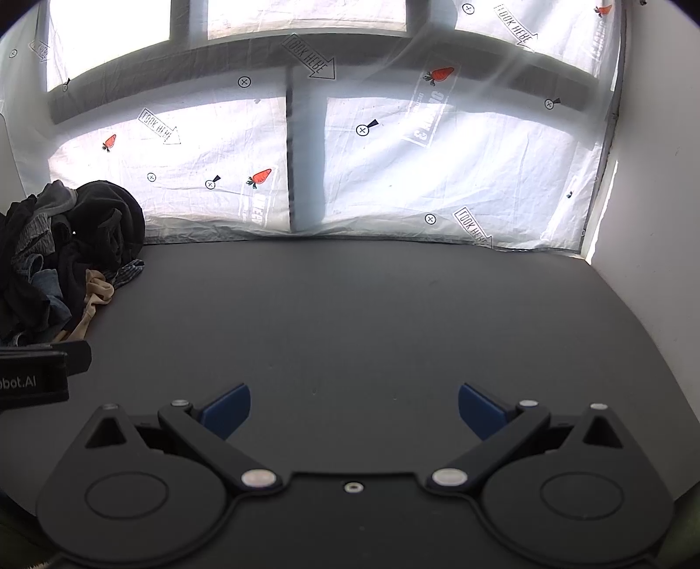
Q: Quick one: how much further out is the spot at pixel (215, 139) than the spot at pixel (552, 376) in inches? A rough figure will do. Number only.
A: 7
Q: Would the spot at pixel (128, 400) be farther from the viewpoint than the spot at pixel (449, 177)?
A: no
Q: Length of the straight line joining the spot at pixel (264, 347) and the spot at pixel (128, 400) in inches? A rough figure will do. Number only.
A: 10
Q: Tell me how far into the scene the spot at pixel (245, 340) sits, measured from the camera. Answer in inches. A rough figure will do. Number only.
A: 22
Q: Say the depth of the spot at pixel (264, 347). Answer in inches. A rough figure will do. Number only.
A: 22
